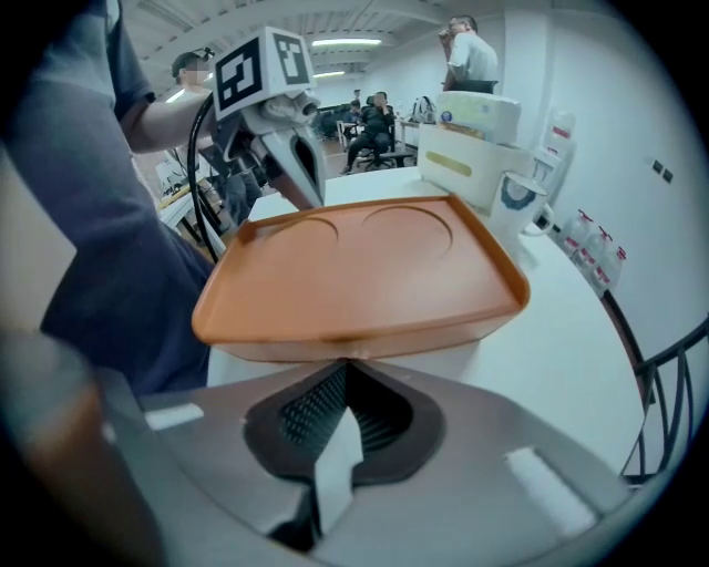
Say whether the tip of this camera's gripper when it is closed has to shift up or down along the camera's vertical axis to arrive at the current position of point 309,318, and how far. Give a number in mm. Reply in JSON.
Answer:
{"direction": "up", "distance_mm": 28}

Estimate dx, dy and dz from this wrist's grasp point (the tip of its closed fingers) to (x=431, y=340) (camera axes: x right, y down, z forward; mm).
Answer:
(66, -7, 6)

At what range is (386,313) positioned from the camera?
99 mm

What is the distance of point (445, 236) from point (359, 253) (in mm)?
77

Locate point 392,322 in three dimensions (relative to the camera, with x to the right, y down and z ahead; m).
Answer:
(0.024, 0.026, 0.095)

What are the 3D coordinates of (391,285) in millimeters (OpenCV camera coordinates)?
(27, 5, 110)

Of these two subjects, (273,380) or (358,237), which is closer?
(273,380)

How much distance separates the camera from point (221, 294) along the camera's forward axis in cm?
12.3

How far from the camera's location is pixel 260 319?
0.10 metres

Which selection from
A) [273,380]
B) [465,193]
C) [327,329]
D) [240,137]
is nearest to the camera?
[273,380]

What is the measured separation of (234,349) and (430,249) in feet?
0.58

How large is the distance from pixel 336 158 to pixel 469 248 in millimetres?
3915

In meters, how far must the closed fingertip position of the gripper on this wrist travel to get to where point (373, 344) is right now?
0.02

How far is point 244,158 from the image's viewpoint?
5.70 inches

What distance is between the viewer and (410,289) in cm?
10.6

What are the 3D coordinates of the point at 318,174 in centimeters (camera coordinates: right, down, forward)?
(-3.9, -12.2, 17.5)

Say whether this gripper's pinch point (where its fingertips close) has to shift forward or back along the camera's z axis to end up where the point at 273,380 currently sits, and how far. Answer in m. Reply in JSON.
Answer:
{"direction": "back", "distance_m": 0.041}

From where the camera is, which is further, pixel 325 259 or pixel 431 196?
pixel 431 196

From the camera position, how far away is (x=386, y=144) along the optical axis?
207.2 cm

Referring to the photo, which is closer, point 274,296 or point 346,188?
point 274,296

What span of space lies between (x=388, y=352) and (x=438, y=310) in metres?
0.06

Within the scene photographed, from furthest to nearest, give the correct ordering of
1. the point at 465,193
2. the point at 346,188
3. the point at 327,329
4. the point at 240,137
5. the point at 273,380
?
the point at 346,188 > the point at 465,193 > the point at 240,137 > the point at 327,329 > the point at 273,380

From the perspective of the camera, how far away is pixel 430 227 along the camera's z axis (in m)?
0.14

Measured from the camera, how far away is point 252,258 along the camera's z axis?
0.474ft

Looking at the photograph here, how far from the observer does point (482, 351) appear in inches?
5.16

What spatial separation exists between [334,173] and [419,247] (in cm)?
307.9

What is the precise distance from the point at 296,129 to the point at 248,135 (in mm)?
52
